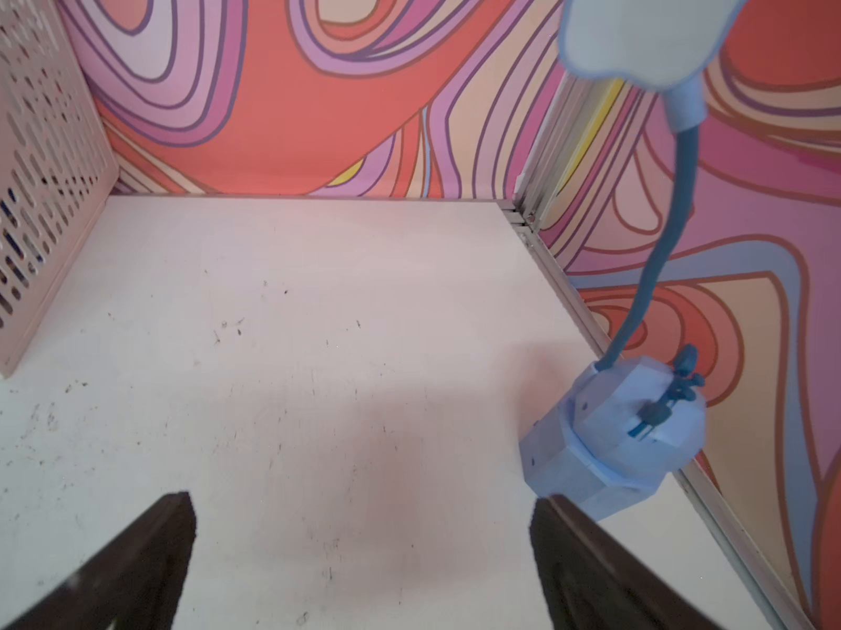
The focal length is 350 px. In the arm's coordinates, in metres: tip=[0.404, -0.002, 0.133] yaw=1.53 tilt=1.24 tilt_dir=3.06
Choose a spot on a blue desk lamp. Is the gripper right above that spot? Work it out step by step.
Blue desk lamp: pixel (619, 436)
Going straight down, the gripper lands at: (343, 595)
Offset right in the image ~ 0.123 m
Offset up in the image ~ 0.049 m
Image right, in the arm's axes = (cos(yaw), sin(yaw)) = (cos(1.53), sin(1.53)) = (0.041, 0.999)
Image up, in the arm's axes = (-sin(yaw), cos(yaw)) = (-0.999, 0.041)
Move = offset right * image right + offset up * image up = 0.123 * (0.041, 0.999) + 0.049 * (-0.999, 0.041) = (-0.044, 0.125) m
Goal = tip + move = (0.404, -0.002) + (-0.044, 0.125) = (0.360, 0.123) m
Distance to move = sqrt((-0.044)**2 + 0.125**2) = 0.133 m
Lined up (within 0.02 m)? 0.133 >= 0.02, so no
